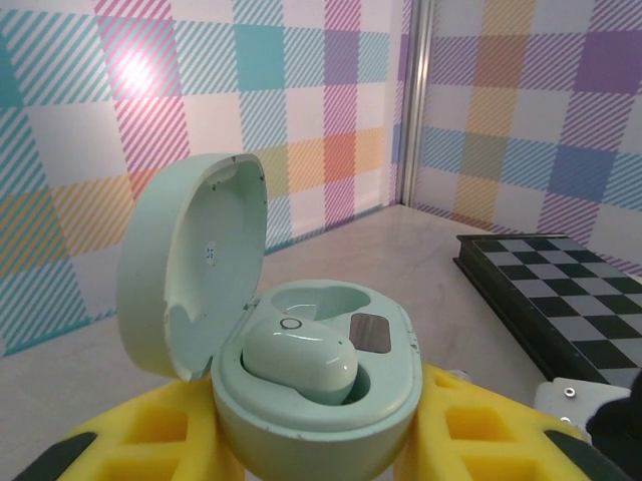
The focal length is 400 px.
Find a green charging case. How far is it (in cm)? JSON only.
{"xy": [191, 271], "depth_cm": 8.2}
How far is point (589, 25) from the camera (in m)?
0.612
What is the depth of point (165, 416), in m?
0.067
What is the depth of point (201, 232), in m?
0.084
